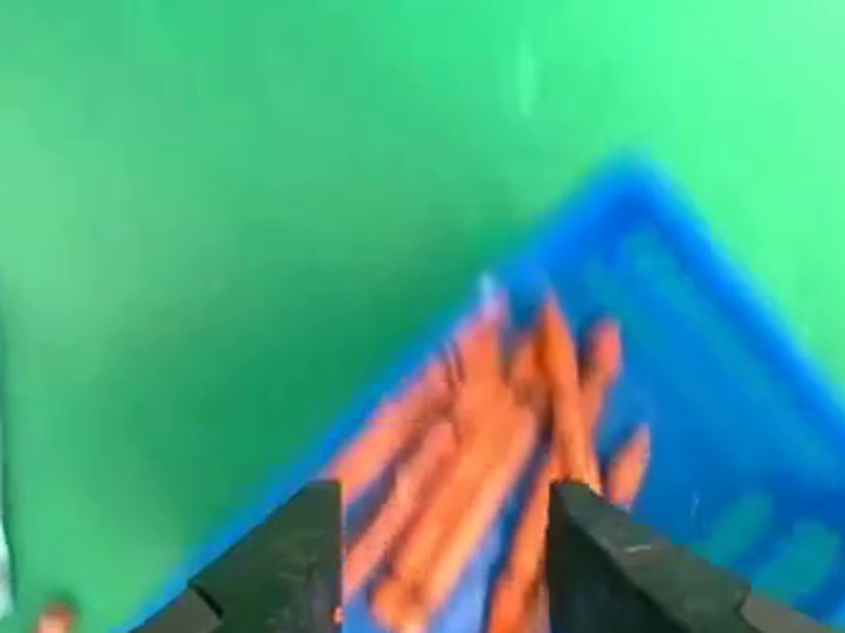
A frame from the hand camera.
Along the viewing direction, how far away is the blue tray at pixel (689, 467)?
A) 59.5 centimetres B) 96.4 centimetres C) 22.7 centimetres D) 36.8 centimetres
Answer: C
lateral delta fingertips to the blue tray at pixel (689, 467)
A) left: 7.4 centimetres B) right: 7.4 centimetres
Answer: B
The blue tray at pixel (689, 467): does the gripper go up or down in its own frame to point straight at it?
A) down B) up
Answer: A
